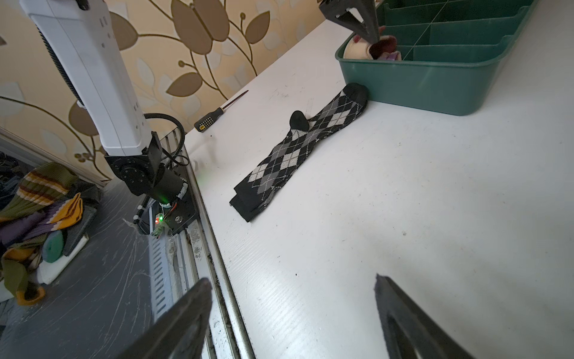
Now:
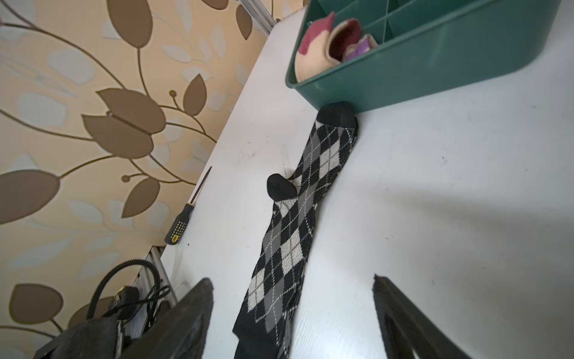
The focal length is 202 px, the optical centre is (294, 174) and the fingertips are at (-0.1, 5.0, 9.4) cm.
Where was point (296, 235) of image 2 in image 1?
[297, 152]
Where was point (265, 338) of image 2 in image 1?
[255, 195]
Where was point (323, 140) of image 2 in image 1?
[340, 106]
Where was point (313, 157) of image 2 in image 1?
[328, 113]
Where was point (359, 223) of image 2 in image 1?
[338, 159]
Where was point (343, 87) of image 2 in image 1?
[368, 76]
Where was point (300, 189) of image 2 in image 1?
[311, 128]
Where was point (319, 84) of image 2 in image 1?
[354, 66]
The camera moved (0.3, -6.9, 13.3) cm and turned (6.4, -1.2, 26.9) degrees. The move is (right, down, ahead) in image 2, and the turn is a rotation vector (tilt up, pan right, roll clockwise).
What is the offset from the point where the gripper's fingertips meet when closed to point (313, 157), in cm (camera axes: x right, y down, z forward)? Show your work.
Match in image 1: (328, 113)
Lens distortion: small, but non-square pixels can throw off triangulation
Estimated depth ≈ 27.9 cm
Right of the camera ≈ 2.6 cm
Down from the camera ≈ -2.1 cm
Offset = (right, down, depth) - fingertips = (2.6, -2.1, 27.9) - (-0.1, 5.0, 9.4) = (2.7, -7.1, 18.5) cm
Between the fingers? no
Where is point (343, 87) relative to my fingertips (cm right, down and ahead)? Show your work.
Match in image 1: (368, 76)
Lens distortion: small, but non-square pixels can throw off triangulation
Estimated depth ≈ 22.8 cm
Right of the camera ≈ 5.5 cm
Down from the camera ≈ -9.2 cm
Offset = (right, down, depth) - fingertips = (5.5, -9.2, 22.8) - (-0.1, 5.0, 9.4) = (5.6, -14.2, 13.4) cm
Between the fingers? no
